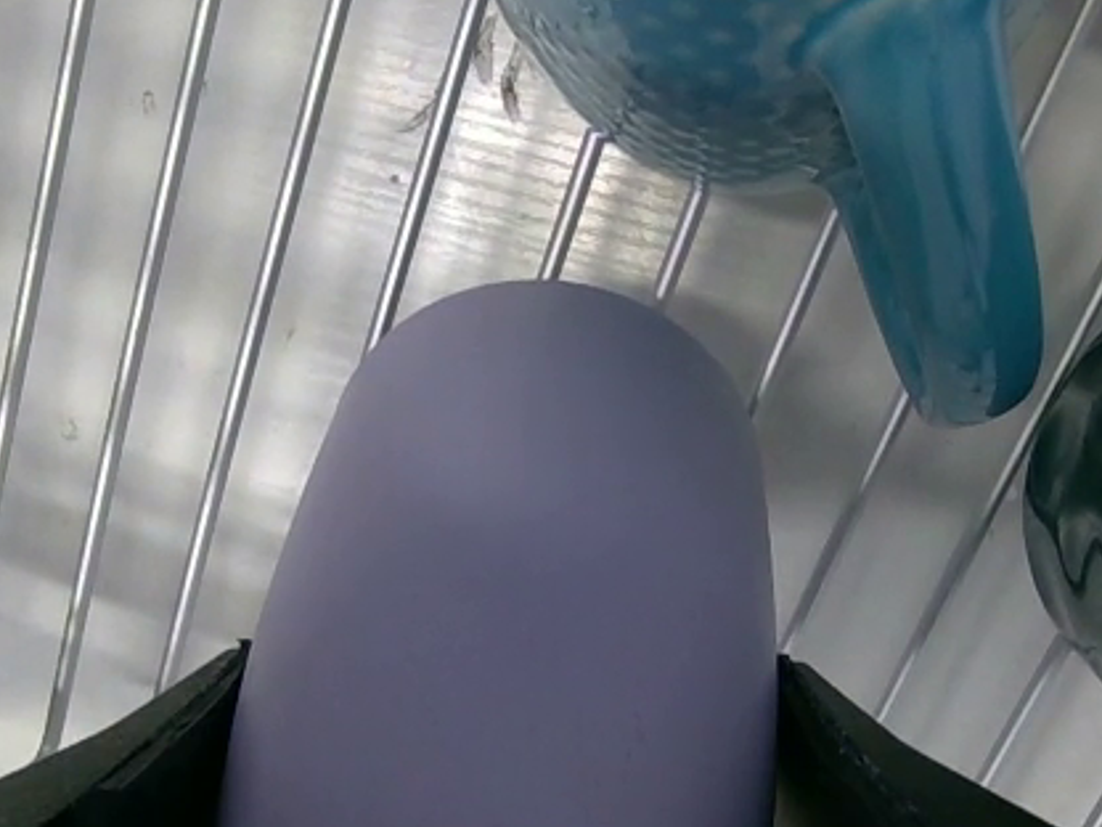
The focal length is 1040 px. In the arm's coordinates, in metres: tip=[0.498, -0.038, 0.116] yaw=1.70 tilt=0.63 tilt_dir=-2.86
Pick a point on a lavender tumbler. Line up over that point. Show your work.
Lavender tumbler: at (488, 709)
Where the gripper would land: (521, 678)
Offset right in the image ≈ 0.004 m
Offset up in the image ≈ 0.015 m (as if seen from straight overhead; perspective puts the point's pixel below the landing spot)
Image right, in the arm's axes = (cos(yaw), sin(yaw)) = (cos(1.70), sin(1.70)) = (-0.129, 0.992)
Image up, in the arm's axes = (-sin(yaw), cos(yaw)) = (-0.992, -0.129)
Move = offset right × image right + offset up × image up = 0.004 × (-0.129, 0.992) + 0.015 × (-0.992, -0.129) = (-0.015, 0.002) m
Target = tip + move = (0.498, -0.038) + (-0.015, 0.002) = (0.483, -0.036) m
Length of the move = √((-0.015)² + 0.002²) = 0.015 m
Already lined up (within 0.02 m)? 0.015 < 0.02, so yes
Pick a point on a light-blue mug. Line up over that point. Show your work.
Light-blue mug: at (753, 35)
Where the gripper would land: (521, 678)
Offset right in the image ≈ 0.026 m
Offset up in the image ≈ 0.076 m
Image right, in the arm's axes = (cos(yaw), sin(yaw)) = (cos(1.70), sin(1.70)) = (-0.129, 0.992)
Image up, in the arm's axes = (-sin(yaw), cos(yaw)) = (-0.992, -0.129)
Move = offset right × image right + offset up × image up = 0.026 × (-0.129, 0.992) + 0.076 × (-0.992, -0.129) = (-0.079, 0.016) m
Target = tip + move = (0.498, -0.038) + (-0.079, 0.016) = (0.419, -0.022) m
Length of the move = √((-0.079)² + 0.016²) = 0.081 m
Already lined up (within 0.02 m)? 0.081 ≥ 0.02, so no
